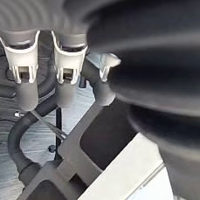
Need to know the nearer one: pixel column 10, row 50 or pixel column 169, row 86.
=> pixel column 169, row 86
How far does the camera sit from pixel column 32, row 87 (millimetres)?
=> 191
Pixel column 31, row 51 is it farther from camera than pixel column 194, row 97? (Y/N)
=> Y.
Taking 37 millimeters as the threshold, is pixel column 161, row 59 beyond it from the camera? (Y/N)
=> Y.
